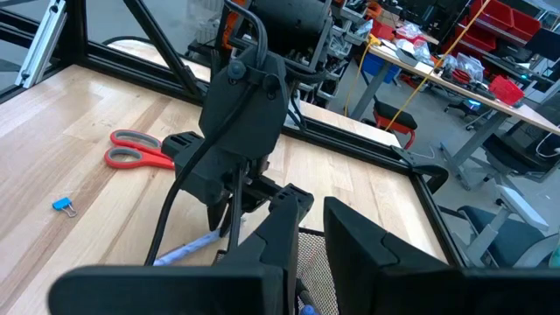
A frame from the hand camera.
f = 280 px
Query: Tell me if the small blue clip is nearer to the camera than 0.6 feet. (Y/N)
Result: N
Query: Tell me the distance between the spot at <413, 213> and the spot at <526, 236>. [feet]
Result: 4.0
